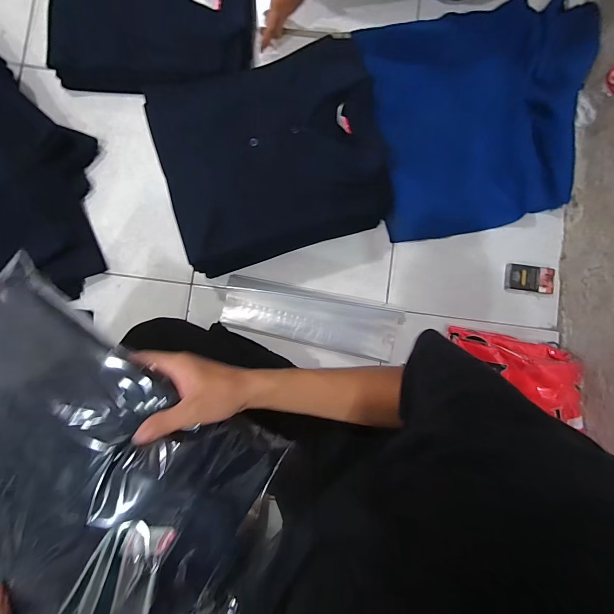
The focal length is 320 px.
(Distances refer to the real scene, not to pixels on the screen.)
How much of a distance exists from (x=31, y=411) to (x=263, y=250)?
412 millimetres

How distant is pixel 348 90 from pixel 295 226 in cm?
23.1

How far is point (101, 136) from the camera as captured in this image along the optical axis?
642 millimetres

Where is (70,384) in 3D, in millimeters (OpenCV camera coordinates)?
(-313, 103, 422)

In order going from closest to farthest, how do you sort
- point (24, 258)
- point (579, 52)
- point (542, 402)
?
point (24, 258)
point (542, 402)
point (579, 52)

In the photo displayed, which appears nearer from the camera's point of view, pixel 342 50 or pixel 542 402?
pixel 342 50

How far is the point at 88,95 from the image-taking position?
63.6 cm

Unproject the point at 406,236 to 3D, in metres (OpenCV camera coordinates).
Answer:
(0.214, -0.150, 0.685)

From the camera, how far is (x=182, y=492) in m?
0.323

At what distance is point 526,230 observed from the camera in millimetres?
674

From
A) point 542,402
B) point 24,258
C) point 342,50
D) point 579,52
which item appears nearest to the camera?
point 24,258

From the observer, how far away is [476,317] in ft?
2.216

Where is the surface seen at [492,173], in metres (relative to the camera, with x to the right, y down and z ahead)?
(0.376, -0.271, 0.646)

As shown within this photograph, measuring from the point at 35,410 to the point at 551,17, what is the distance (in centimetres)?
116.1

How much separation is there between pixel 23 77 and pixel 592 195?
1.173 metres

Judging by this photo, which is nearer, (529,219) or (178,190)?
(178,190)

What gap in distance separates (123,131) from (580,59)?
0.932 meters

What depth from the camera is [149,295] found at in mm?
636

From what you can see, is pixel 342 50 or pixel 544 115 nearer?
pixel 342 50

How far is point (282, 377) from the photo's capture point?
0.364m

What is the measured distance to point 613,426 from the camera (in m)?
0.549

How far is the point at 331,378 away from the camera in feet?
1.255

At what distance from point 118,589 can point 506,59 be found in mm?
1045
